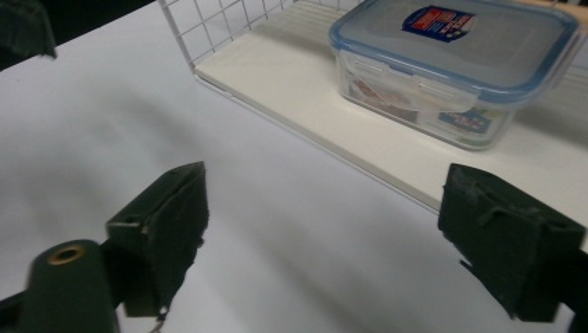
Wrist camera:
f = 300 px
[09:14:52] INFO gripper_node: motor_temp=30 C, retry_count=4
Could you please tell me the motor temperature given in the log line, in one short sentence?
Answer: The motor temperature in the log line is 30 C.
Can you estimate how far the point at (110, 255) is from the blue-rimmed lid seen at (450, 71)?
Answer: 6.5 inches
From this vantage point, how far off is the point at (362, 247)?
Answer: 6.7 inches
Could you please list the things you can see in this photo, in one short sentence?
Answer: A clear container with a lid, a pale shelf-like board, a white wire grid, a white surface and dark gripper fingers are in view.
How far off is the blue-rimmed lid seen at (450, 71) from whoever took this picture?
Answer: 6.1 inches
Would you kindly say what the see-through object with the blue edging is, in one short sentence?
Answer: It is a food storage container with a clip-on lid.
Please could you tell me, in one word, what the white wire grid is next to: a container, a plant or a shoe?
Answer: Container.
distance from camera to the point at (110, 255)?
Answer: 2.4 inches
